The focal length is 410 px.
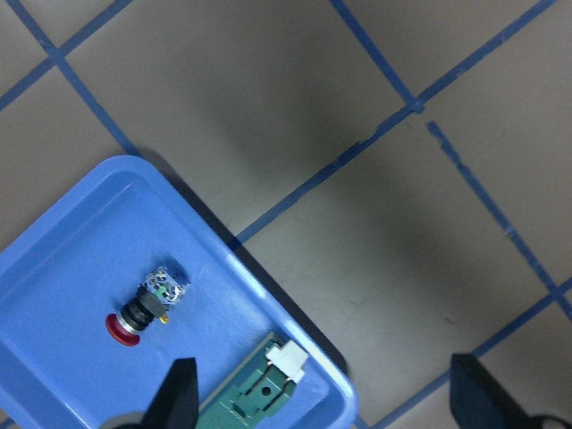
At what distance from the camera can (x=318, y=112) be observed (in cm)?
36.5

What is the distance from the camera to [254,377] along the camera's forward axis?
1.178ft

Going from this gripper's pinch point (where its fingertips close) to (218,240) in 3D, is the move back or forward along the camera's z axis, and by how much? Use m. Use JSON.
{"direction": "forward", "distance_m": 0.182}

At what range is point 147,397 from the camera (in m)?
0.38

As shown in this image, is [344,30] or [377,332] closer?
[344,30]

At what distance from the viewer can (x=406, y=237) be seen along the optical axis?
37.6 cm

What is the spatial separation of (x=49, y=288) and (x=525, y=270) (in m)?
0.43

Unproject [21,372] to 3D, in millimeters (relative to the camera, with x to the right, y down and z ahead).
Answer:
(-242, 143, 371)

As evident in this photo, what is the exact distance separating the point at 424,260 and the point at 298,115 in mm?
174

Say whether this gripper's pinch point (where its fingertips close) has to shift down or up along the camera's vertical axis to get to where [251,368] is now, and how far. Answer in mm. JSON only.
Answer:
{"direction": "down", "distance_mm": 78}

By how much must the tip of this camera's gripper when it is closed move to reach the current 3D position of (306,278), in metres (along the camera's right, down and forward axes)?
(0.003, 0.001, 0.218)

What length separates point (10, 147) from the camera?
36.7cm

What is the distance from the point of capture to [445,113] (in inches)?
14.40

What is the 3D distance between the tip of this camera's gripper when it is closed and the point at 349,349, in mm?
238

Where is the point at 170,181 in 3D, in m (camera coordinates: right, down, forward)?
(-0.106, -0.028, 0.368)

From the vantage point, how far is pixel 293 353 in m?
0.36

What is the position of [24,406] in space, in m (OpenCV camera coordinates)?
(-0.230, 0.167, 0.356)

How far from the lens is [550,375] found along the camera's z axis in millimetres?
390

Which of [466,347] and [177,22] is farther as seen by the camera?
[466,347]

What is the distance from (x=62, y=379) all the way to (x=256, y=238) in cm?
22.4

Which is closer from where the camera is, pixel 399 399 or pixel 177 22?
pixel 177 22

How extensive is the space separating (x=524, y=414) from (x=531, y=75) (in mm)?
341

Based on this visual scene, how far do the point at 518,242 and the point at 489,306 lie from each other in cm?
6.4

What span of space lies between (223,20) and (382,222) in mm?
225

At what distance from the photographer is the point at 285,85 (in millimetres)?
363
